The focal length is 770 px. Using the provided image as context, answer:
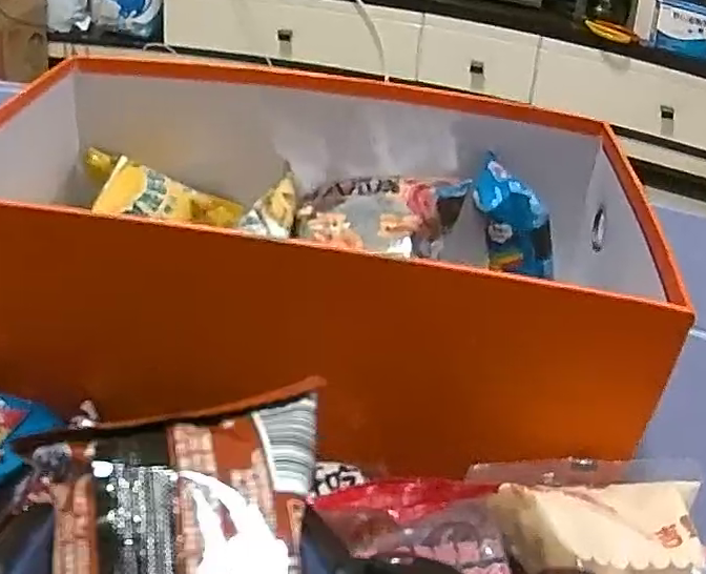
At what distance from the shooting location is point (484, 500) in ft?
0.771

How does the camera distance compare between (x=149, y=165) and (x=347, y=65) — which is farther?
(x=347, y=65)

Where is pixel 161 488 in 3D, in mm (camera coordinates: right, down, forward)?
(-30, 32, 119)

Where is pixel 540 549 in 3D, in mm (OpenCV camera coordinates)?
(59, 77, 222)

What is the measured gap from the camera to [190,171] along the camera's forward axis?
0.418 meters

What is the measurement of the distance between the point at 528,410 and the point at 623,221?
0.385 ft

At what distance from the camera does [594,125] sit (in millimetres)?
379

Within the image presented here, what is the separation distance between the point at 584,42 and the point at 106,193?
132.9 centimetres

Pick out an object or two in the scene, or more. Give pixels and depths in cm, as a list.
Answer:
- brown-red snack packet [186,558]: 11.2 cm

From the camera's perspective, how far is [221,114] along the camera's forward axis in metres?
0.399

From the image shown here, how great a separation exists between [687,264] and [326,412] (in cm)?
31.9

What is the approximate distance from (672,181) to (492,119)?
1.401 m

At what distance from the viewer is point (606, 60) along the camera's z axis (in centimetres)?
147.0

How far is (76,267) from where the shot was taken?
0.839 feet

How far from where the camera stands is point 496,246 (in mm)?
338

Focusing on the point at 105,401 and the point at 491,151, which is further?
the point at 491,151

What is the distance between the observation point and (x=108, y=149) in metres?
0.416

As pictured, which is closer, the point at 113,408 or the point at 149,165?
the point at 113,408
